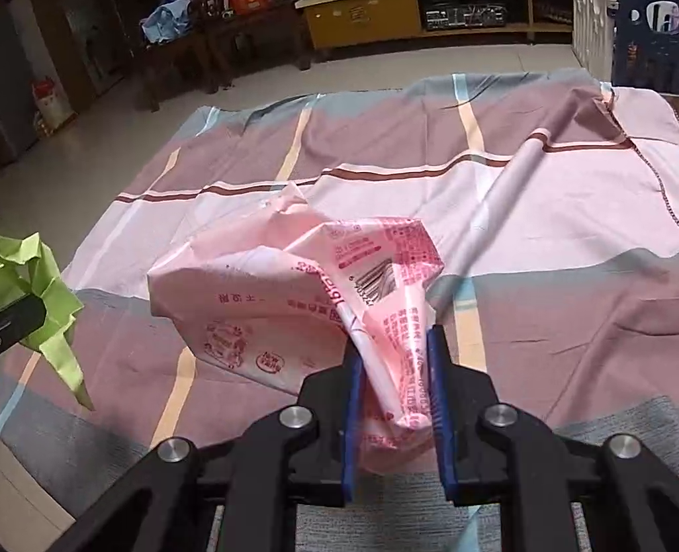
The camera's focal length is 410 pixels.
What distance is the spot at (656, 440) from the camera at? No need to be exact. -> About 15 cm
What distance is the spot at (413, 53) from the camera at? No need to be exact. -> About 189 cm
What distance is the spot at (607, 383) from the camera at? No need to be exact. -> About 18 cm
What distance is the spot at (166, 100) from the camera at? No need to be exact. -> About 254 cm
